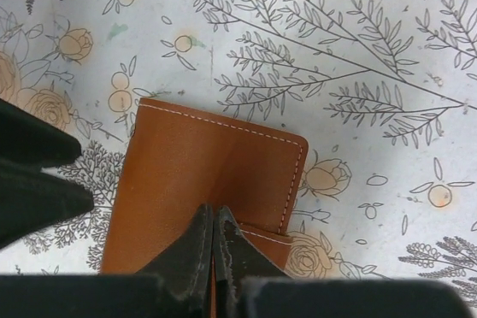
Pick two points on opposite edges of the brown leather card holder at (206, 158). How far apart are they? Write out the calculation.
True span ≈ 7.7 cm
Opposite edges: (119, 183), (288, 219)
Apparent span = sqrt((288 - 119)^2 + (219 - 183)^2) = 173 px
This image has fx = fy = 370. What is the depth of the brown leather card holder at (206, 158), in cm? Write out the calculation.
Distance = focal length * true span / apparent span = 370 * 7.7 / 173 = 16.5 cm
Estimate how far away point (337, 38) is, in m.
0.160
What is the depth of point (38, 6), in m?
0.191
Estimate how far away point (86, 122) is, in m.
0.187
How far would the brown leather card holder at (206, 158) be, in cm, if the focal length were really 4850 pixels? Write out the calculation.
Distance = focal length * true span / apparent span = 4850 * 7.7 / 173 = 215.9 cm
